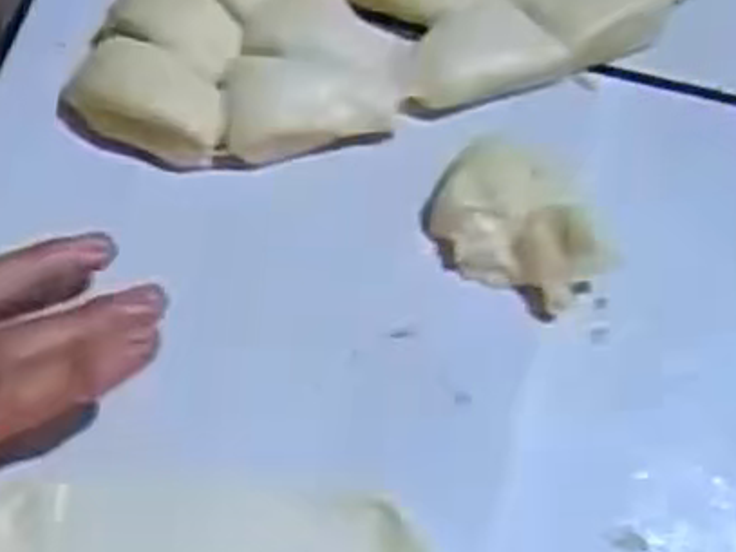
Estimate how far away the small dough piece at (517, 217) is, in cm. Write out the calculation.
Endpoints: (444, 169), (605, 271)
Actual size: about 6.2 cm
Size in pixels = sqrt((605 - 444)^2 + (271 - 169)^2) = 191 px
Focal length: about 1290 px
Distance from the camera = focal length * actual size / size in pixels = 1290 * 6.2 / 191 = 41.9 cm
